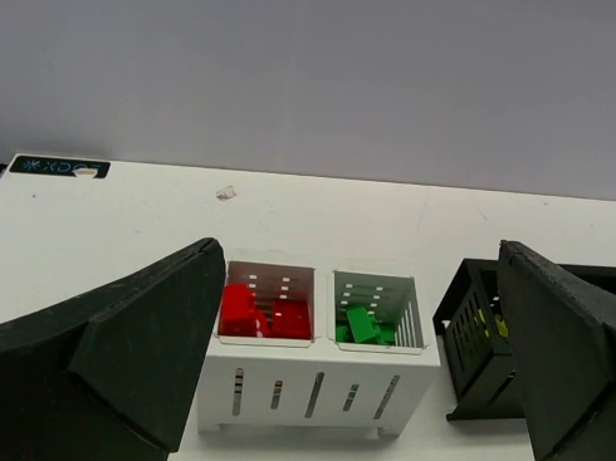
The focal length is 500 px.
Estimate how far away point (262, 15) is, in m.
0.57
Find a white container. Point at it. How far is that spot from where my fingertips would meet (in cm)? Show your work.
Where the fingertips would meet: pixel (358, 251), depth ≈ 14.9 cm
White container: pixel (258, 382), depth ≈ 38.9 cm
Ahead = object depth - fingertip depth = 38.9 - 14.9 = 24.0 cm
Right of the fingertips ≈ -8.8 cm
Down from the fingertips ≈ 13.1 cm
Straight-line distance = √(ahead² + right² + down²) = √(24.0² + (-8.8)² + 13.1²) = 28.7 cm
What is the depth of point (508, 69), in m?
0.66
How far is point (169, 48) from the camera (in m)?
0.58
